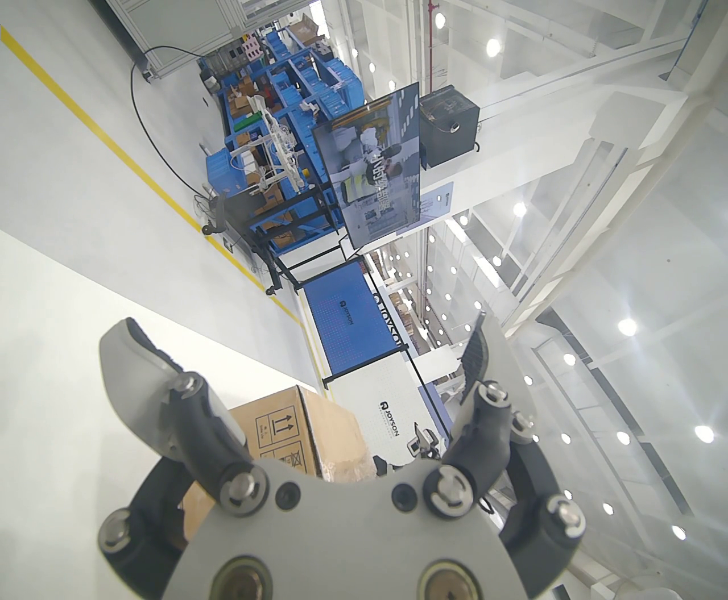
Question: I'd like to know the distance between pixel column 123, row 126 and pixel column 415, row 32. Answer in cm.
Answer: 484 cm

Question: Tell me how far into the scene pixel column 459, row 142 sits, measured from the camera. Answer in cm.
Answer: 316 cm

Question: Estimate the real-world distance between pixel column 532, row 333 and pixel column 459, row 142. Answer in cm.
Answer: 494 cm

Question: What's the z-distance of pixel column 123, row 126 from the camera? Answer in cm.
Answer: 151 cm

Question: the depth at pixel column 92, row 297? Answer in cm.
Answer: 28 cm

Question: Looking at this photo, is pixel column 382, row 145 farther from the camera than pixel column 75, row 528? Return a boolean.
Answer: true

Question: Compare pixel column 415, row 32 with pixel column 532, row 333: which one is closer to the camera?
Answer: pixel column 415, row 32

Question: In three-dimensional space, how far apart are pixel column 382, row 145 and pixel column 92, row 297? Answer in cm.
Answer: 236 cm

